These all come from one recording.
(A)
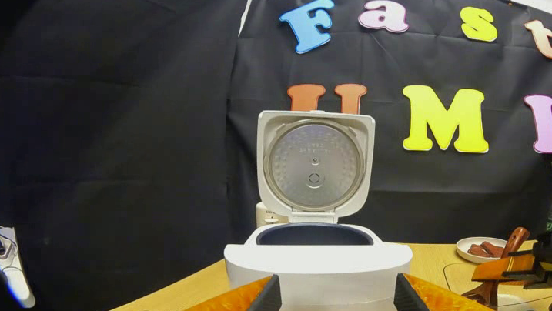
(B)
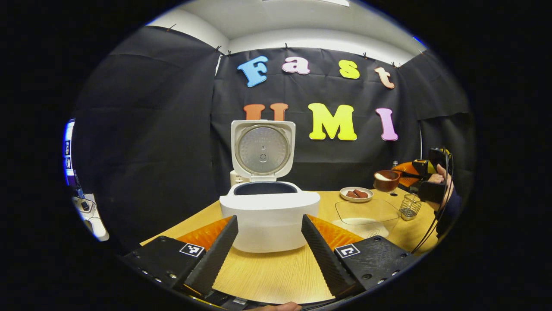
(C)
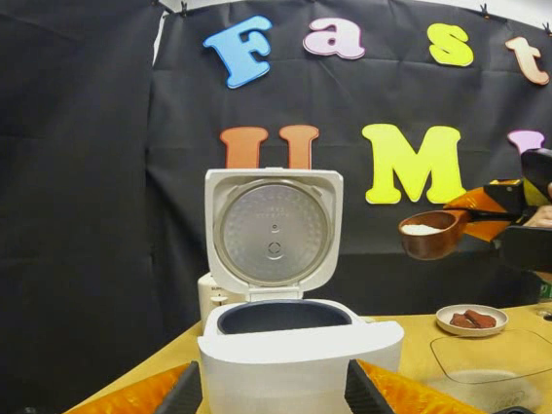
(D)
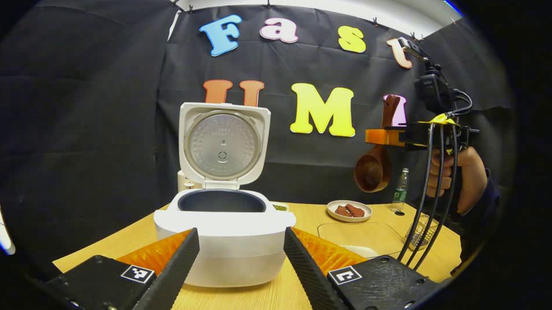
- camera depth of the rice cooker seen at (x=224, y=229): 20.7 cm.
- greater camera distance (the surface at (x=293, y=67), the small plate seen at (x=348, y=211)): The surface at (x=293, y=67).
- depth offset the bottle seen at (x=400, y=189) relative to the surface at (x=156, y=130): -15.3 cm.
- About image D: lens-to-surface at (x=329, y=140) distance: 86.4 cm.
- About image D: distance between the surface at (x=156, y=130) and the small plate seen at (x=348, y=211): 97.2 cm.
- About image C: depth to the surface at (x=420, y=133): 87.1 cm.
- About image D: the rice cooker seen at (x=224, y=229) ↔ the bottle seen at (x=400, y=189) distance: 71.5 cm.
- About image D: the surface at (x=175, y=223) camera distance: 19.5 cm.
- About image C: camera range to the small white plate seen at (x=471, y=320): 59.8 cm.
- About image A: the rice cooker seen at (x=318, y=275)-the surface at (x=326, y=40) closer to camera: The rice cooker seen at (x=318, y=275).
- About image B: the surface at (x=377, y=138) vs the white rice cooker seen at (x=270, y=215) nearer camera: The white rice cooker seen at (x=270, y=215).
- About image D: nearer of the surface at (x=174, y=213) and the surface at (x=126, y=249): The surface at (x=174, y=213).
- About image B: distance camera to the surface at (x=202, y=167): 81.8 cm.
